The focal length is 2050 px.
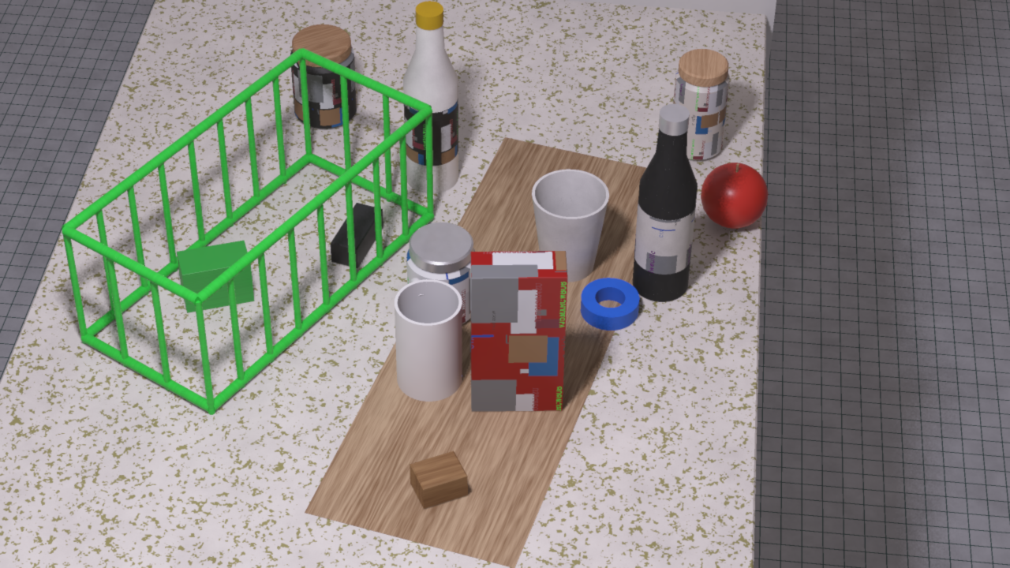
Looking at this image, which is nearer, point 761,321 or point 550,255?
point 550,255

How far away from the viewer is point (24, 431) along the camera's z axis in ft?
6.70

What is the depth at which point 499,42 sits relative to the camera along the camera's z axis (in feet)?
8.31

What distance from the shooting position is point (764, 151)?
12.288ft

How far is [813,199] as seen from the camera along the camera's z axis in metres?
3.65

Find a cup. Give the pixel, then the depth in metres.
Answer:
[570,217], 2.136 metres

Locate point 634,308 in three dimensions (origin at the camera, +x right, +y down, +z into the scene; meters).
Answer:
(0.135, 0.025, 2.154)

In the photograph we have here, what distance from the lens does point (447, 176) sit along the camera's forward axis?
7.573ft

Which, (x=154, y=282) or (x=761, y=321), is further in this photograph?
(x=761, y=321)

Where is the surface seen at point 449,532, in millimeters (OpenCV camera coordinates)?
(-53, 236, 1950)

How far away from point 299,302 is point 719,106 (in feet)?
1.78

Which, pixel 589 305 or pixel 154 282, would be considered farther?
pixel 589 305

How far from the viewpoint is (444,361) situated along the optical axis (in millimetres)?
2045

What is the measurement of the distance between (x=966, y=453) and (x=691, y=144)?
1079mm

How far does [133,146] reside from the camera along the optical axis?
2.38 m

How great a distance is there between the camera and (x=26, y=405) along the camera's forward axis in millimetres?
2067

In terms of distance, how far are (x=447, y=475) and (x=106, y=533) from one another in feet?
1.08

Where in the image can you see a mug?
[428,339]

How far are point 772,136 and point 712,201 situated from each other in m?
1.57
